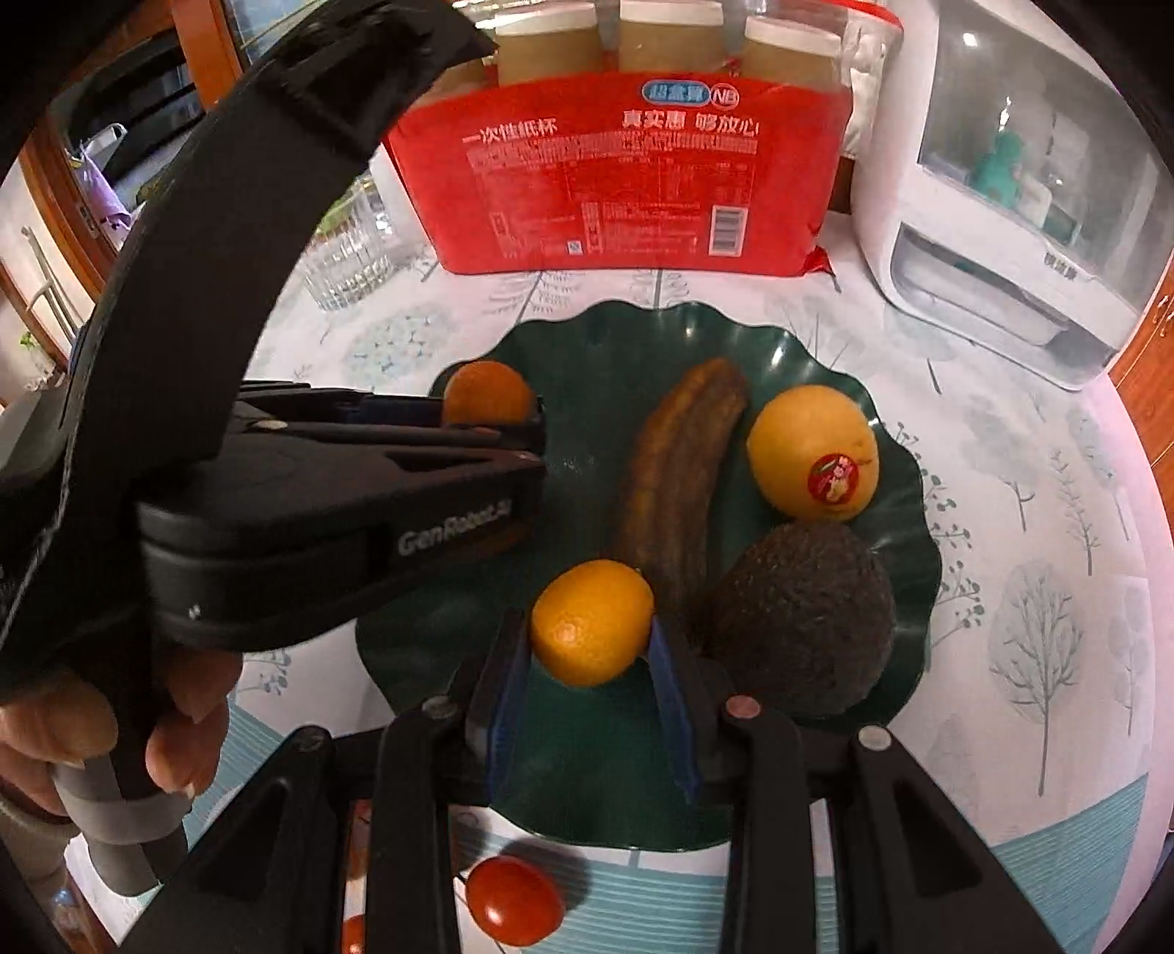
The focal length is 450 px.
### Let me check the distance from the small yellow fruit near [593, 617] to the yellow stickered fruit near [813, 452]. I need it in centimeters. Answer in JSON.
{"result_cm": 9.7}

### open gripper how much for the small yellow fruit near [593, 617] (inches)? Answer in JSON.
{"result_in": 1.4}

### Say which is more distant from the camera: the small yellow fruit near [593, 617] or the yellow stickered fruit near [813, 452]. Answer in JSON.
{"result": "yellow stickered fruit"}

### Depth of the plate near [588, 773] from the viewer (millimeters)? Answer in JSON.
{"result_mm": 133}

